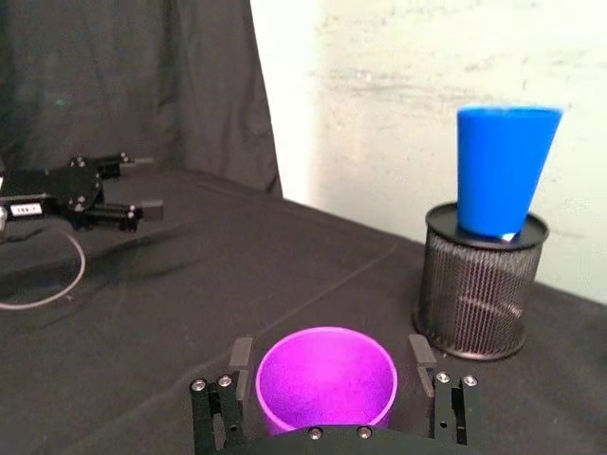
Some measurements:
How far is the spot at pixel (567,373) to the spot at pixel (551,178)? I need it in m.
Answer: 0.402m
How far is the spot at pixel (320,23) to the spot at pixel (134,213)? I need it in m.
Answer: 0.679m
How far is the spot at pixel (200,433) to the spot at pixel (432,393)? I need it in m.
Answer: 0.083m
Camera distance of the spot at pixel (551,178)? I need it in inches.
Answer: 22.3in
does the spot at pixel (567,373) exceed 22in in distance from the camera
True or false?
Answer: false
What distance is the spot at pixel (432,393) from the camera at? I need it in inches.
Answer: 5.3in
